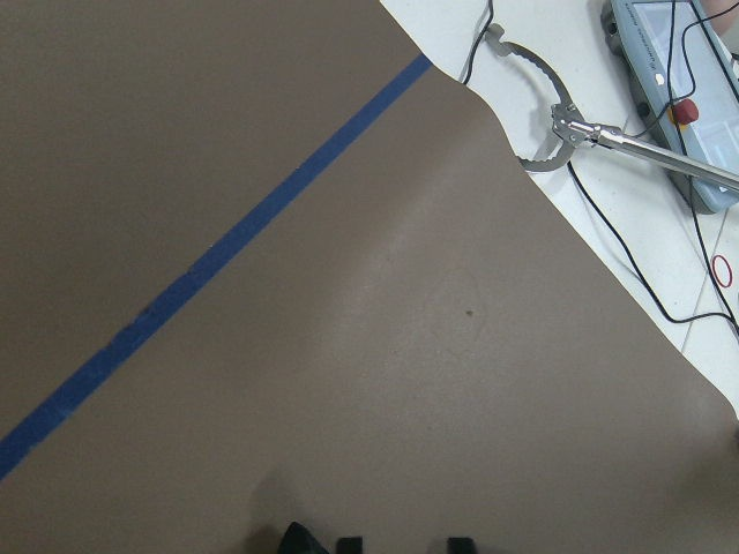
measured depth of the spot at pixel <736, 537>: 0.378 metres
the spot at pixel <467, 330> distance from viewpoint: 0.305 metres
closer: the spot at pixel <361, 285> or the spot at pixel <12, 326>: The spot at pixel <12, 326>
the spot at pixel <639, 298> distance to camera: 0.569 metres
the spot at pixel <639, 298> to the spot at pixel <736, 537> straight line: 0.252 metres
